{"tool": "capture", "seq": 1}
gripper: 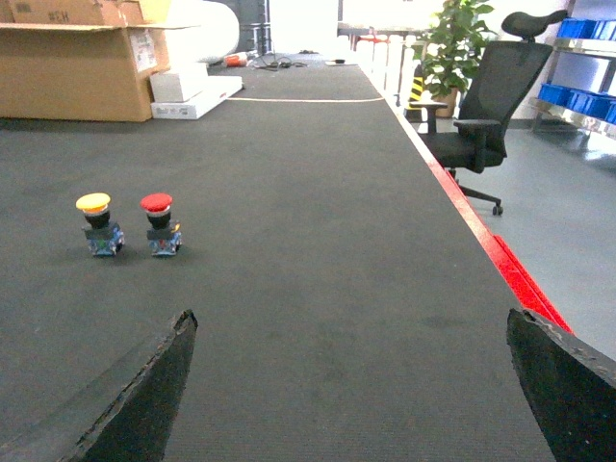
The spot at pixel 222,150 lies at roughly 0.92 metres from the camera.
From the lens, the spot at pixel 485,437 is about 0.31 metres away.
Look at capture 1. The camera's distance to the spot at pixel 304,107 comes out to 1.32 metres.
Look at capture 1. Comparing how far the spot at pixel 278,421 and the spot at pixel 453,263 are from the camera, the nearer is the spot at pixel 278,421.
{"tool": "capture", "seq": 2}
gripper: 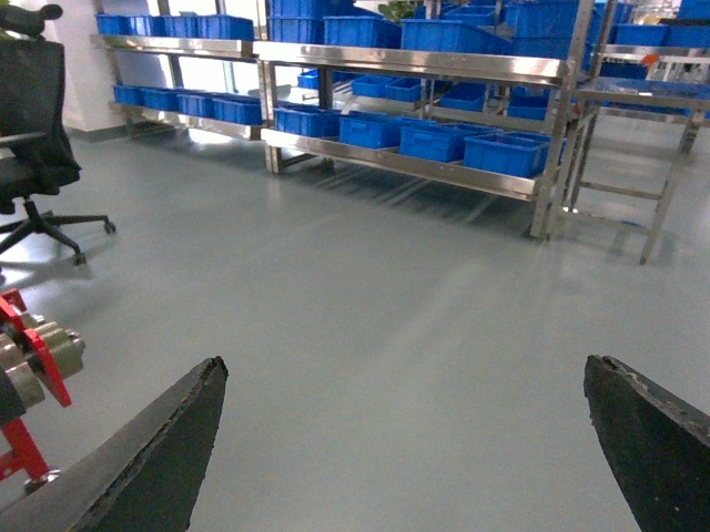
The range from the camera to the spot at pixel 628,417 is 0.09 metres.
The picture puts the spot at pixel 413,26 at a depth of 2.25 metres.
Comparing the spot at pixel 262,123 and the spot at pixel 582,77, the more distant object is the spot at pixel 262,123.
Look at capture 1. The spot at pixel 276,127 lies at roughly 1.09 metres from the camera.
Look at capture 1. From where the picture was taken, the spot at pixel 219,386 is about 0.34 metres away.
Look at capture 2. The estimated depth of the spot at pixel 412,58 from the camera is 2.26 metres.
